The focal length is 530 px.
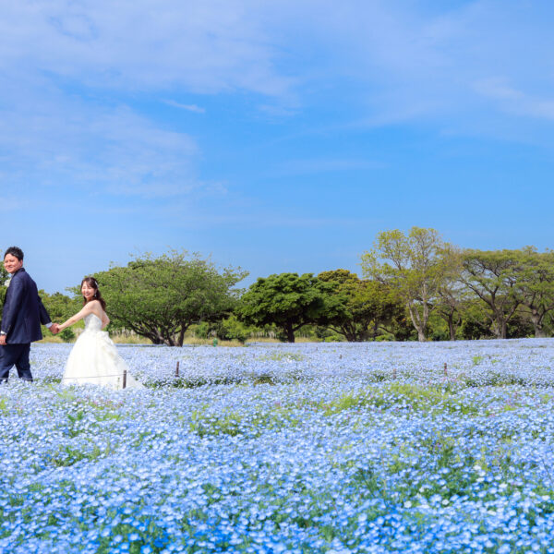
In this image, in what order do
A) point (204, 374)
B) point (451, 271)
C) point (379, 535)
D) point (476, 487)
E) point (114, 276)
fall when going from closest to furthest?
point (379, 535) → point (476, 487) → point (204, 374) → point (114, 276) → point (451, 271)

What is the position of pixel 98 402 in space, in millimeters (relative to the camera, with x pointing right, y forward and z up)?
(-2780, 8172, -1946)

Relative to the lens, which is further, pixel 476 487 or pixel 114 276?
pixel 114 276

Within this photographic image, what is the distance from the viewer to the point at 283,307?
37844 millimetres

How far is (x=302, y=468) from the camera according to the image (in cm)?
472

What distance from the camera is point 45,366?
46.1 ft

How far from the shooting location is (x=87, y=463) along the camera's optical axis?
5098 mm

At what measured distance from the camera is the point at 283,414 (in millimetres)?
7270

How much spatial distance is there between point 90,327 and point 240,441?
18.7 feet

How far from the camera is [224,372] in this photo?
1255 cm

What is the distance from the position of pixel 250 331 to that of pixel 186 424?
40.4 m

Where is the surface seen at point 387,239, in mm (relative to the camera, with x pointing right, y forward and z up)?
(8462, 40281, 2868)

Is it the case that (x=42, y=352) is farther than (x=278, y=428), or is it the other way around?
(x=42, y=352)

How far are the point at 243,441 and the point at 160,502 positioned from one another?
1.94 meters

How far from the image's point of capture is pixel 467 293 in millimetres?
46875

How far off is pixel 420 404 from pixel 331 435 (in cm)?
263

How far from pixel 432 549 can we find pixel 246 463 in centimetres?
223

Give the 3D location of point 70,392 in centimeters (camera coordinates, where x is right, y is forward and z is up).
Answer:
(-349, 889, -196)

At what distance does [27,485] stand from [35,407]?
3.36 metres

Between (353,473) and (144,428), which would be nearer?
(353,473)

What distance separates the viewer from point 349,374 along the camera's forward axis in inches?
492

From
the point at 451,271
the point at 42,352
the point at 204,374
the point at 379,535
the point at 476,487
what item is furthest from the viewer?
the point at 451,271

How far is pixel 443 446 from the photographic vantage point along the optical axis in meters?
5.79
